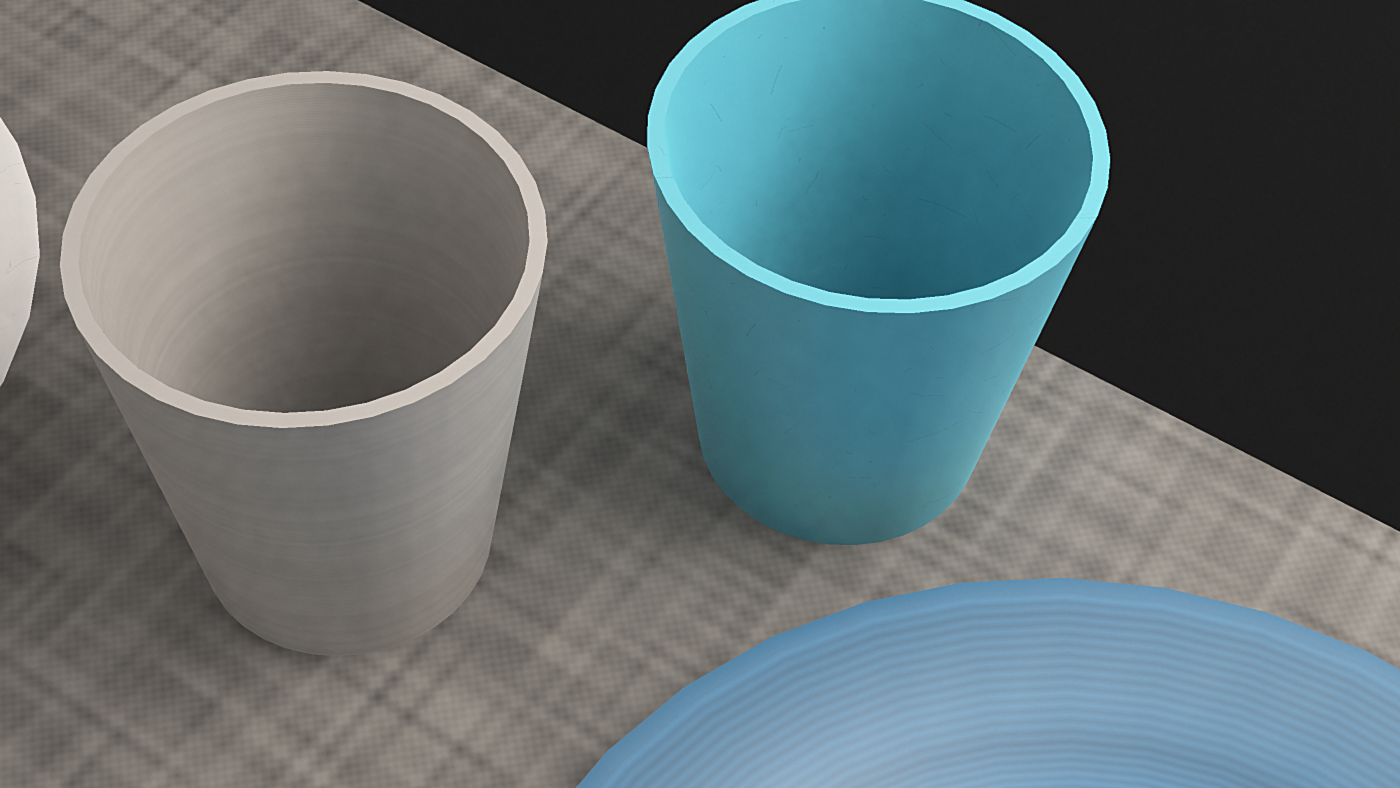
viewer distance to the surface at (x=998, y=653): 17 in
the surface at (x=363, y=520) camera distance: 15 in
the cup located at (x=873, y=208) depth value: 18 in
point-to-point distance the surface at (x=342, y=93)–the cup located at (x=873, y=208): 4 in
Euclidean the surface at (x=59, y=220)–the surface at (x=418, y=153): 5 in
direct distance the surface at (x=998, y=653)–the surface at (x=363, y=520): 5 in
